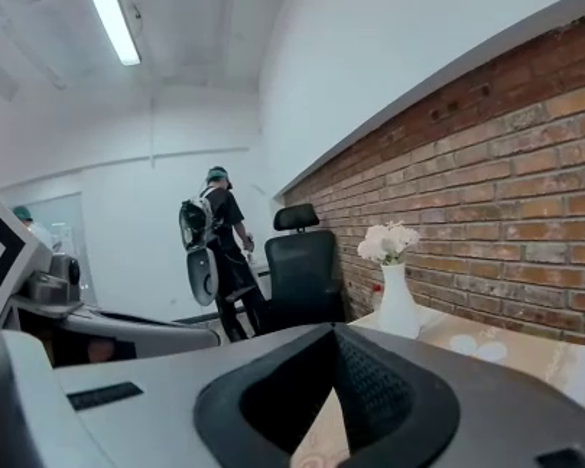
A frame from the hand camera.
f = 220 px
[request] Depth estimate for the vase at pixel (396, 296), please.
[reply] 46 centimetres
[request] From this vantage point, how far off is point (293, 239)?
[reply] 159 centimetres
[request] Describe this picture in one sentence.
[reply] A wide-angle view of a room with white walls and a brick section, where a person in dark clothes wearing a backpack stands near a black office chair, with a vase of pale flowers on a table to the right.
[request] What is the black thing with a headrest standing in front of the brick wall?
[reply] It is an office chair.
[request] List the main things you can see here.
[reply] Person with backpack, office chair, vase of flowers, table, brick wall, ceiling light
[request] For this image, determine the depth of point (298, 77).
[reply] 134 centimetres
[request] Work out how far point (236, 93) is from the camera's viewpoint.
[reply] 280 centimetres
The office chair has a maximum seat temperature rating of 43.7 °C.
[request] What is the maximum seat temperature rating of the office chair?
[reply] The office chair's maximum seat temperature rating is 43.7 °C.
